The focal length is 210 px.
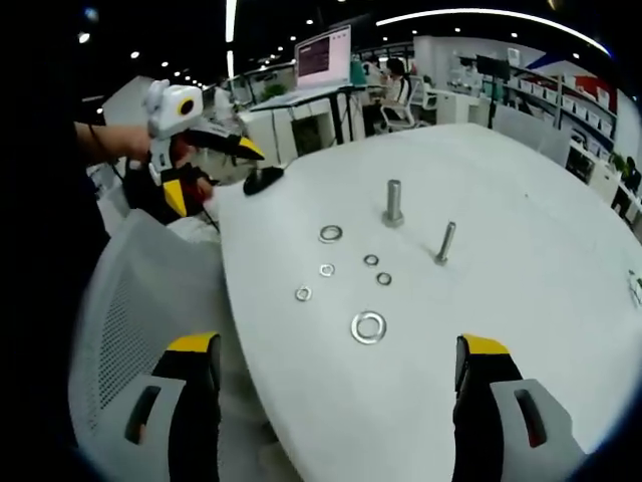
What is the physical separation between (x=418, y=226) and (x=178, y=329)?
0.344 meters

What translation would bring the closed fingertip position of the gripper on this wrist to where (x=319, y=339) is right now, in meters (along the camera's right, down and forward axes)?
(-0.013, 0.032, 0.072)

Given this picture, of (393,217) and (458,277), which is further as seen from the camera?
(393,217)

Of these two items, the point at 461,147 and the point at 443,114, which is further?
the point at 443,114

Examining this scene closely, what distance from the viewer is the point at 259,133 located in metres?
1.663

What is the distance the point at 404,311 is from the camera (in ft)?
0.671

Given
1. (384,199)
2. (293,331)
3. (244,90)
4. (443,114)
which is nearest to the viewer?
(293,331)

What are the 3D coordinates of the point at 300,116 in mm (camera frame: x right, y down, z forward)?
(-257, -1184, 1696)

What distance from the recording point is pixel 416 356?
0.168 metres

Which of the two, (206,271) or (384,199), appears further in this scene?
(384,199)

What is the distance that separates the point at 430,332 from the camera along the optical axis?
18.2cm

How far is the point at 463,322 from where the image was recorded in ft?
0.589

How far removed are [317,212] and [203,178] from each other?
976 mm

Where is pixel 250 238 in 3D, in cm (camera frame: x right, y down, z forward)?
(-12.6, -1.2, 32.8)

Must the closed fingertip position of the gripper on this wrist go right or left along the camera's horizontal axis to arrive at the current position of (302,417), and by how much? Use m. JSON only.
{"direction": "left", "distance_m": 0.027}

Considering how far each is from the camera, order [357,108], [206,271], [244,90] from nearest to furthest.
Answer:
1. [206,271]
2. [357,108]
3. [244,90]

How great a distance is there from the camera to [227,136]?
10.52 inches

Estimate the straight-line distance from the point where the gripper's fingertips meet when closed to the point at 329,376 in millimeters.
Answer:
73

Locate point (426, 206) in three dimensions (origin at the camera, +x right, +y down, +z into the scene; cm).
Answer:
(16.3, -6.5, 32.3)

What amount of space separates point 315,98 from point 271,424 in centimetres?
71.9

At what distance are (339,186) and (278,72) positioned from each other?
451.9 centimetres

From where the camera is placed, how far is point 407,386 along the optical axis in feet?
0.491

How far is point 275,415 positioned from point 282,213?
30.6 centimetres

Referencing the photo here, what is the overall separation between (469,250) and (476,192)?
17.8 centimetres

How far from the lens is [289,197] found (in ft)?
1.308

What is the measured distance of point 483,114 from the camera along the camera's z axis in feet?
7.642

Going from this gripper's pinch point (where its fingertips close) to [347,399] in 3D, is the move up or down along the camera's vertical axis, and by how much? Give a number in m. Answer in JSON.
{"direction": "down", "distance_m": 0.073}
